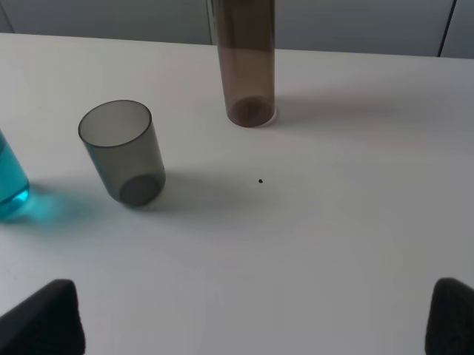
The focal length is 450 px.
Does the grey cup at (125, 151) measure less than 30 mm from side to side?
nope
